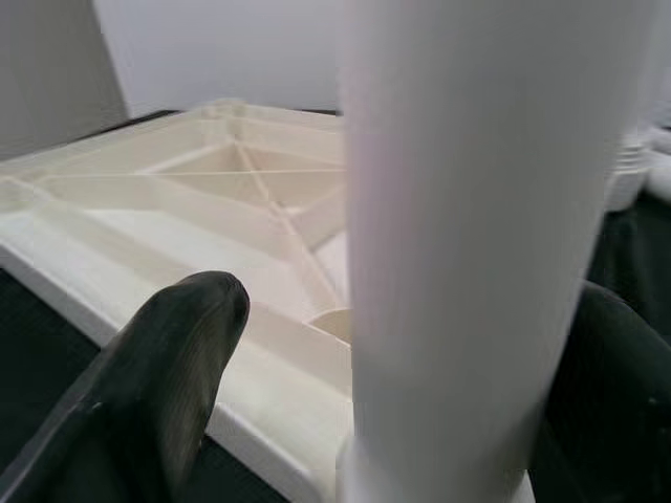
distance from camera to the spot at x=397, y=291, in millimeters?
58 mm
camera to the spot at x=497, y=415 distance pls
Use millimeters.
65 mm
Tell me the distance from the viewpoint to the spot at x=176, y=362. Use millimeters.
62 mm
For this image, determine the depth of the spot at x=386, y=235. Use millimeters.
56 mm
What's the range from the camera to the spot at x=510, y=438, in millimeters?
68 mm
